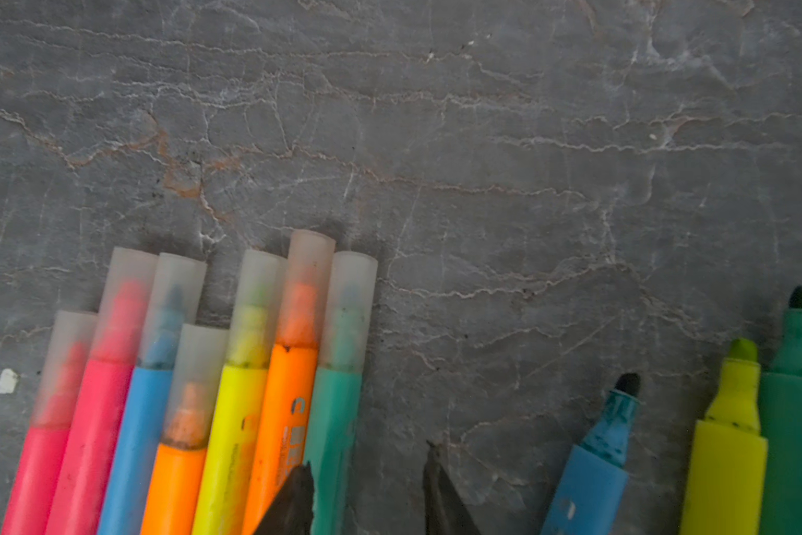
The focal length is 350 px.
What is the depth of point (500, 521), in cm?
11.3
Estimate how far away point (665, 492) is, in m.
0.112
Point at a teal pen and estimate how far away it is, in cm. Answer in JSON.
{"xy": [333, 417], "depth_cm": 10.8}
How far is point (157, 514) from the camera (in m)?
0.107
